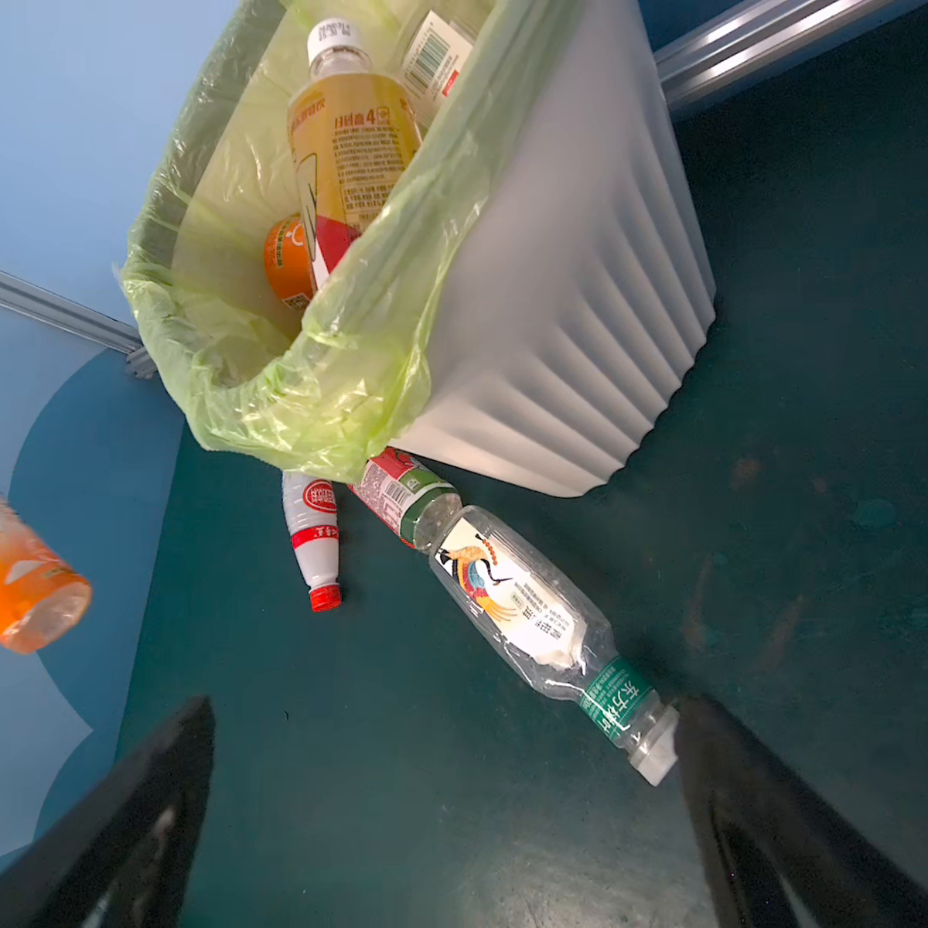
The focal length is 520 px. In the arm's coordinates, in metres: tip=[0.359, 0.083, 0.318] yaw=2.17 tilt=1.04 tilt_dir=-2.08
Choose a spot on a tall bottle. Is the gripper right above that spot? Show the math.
Tall bottle: at (351, 117)
Going straight down, the gripper lands at: (740, 682)
Gap right in the picture ≈ -0.060 m
Gap up in the picture ≈ 0.217 m
Picture right, in the arm's axes = (cos(yaw), sin(yaw)) = (cos(2.17), sin(2.17)) = (-0.564, 0.826)
Picture up, in the arm's axes = (-sin(yaw), cos(yaw)) = (-0.826, -0.564)
Move = gap right × picture right + gap up × picture up = -0.060 × (-0.564, 0.826) + 0.217 × (-0.826, -0.564) = (-0.145, -0.172) m
Target = tip + move = (0.359, 0.083) + (-0.145, -0.172) = (0.214, -0.089) m
Length of the move = √((-0.145)² + (-0.172)²) = 0.225 m
Lined up (within 0.02 m)? 0.225 ≥ 0.02, so no
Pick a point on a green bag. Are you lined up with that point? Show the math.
Green bag: at (305, 397)
Going straight down, the gripper lands at: (740, 682)
Gap right in the picture ≈ -0.056 m
Gap up in the picture ≈ 0.082 m
Picture right, in the arm's axes = (cos(yaw), sin(yaw)) = (cos(2.17), sin(2.17)) = (-0.564, 0.826)
Picture up, in the arm's axes = (-sin(yaw), cos(yaw)) = (-0.826, -0.564)
Move = gap right × picture right + gap up × picture up = -0.056 × (-0.564, 0.826) + 0.082 × (-0.826, -0.564) = (-0.036, -0.093) m
Target = tip + move = (0.359, 0.083) + (-0.036, -0.093) = (0.323, -0.010) m
Length of the move = √((-0.036)² + (-0.093)²) = 0.100 m
Lined up (within 0.02 m)? 0.100 ≥ 0.02, so no
